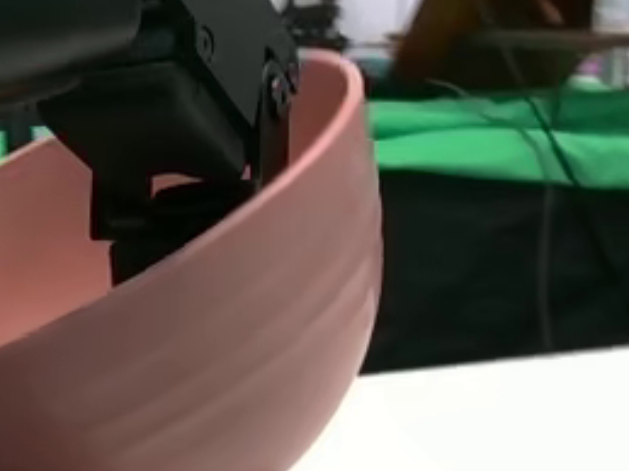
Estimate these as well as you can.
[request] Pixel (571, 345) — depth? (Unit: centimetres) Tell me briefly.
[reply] The range from the camera to pixel (571, 345) is 96.5 cm.
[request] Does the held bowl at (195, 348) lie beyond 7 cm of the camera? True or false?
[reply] True.
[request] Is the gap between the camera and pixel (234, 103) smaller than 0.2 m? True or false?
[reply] True.
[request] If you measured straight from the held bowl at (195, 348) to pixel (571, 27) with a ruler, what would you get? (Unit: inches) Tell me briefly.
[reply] Going straight from the held bowl at (195, 348) to pixel (571, 27) covers 40.5 in.
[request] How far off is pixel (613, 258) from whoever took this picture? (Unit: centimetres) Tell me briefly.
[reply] From the lens, pixel (613, 258) is about 95.8 cm away.
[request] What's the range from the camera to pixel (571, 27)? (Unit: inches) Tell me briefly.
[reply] The depth of pixel (571, 27) is 42.7 in.
